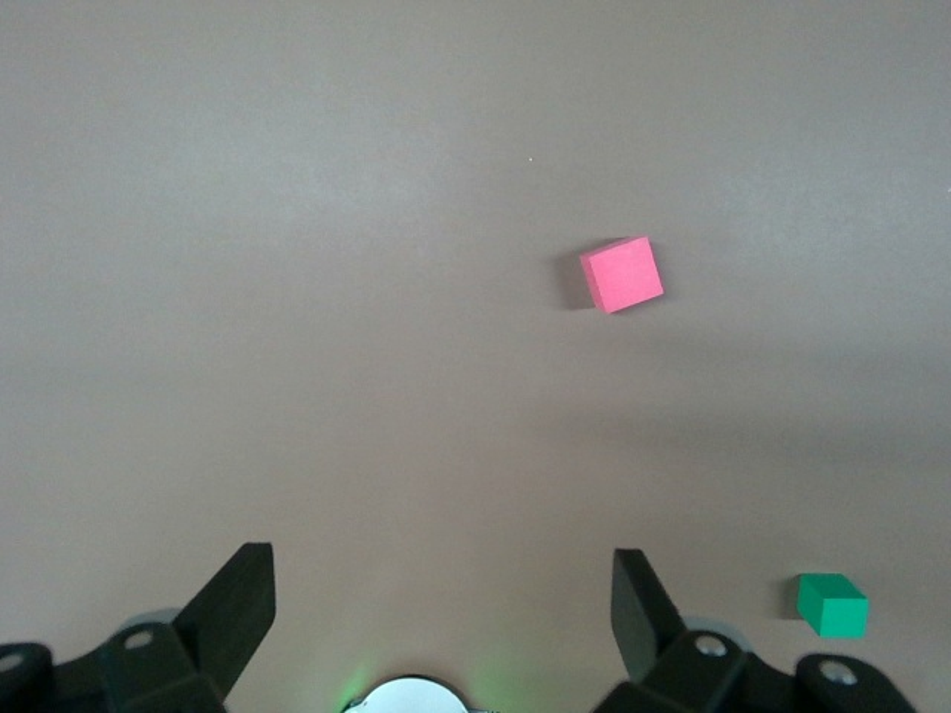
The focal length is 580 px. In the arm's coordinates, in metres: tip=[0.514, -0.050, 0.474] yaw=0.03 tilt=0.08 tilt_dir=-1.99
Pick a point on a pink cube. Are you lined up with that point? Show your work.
Pink cube: pixel (621, 275)
Where the gripper would land: (486, 350)
Error right in the picture ~ 0.135 m
Error up in the picture ~ 0.079 m
Picture right, in the arm's axes = (cos(yaw), sin(yaw)) = (cos(0.03), sin(0.03)) = (1.000, 0.030)
Picture up, in the arm's axes = (-sin(yaw), cos(yaw)) = (-0.030, 1.000)
Move = error right * picture right + error up * picture up = 0.135 * (1.000, 0.030) + 0.079 * (-0.030, 1.000) = (0.133, 0.083) m
Goal = tip + move = (0.514, -0.050) + (0.133, 0.083) = (0.647, 0.033) m
Distance to move = sqrt(0.133**2 + 0.083**2) = 0.157 m
Lined up (within 0.02 m)? 0.157 >= 0.02, so no
